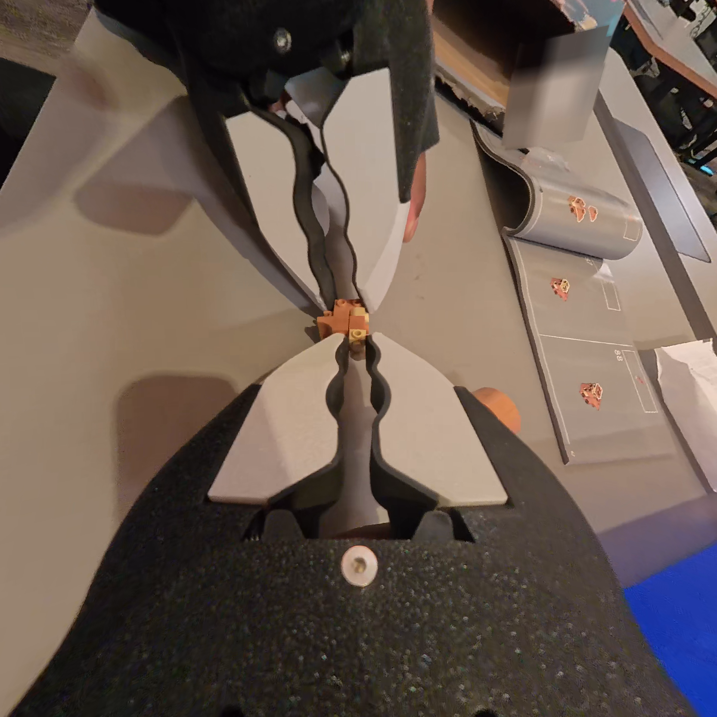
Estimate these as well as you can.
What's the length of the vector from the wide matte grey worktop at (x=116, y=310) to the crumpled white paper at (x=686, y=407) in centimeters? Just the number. 40.7
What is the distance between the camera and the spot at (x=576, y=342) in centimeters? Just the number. 24.8
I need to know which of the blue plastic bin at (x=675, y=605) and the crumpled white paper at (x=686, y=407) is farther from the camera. crumpled white paper
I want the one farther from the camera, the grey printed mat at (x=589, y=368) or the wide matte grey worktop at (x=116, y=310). grey printed mat
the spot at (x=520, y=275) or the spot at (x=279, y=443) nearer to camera spot at (x=279, y=443)
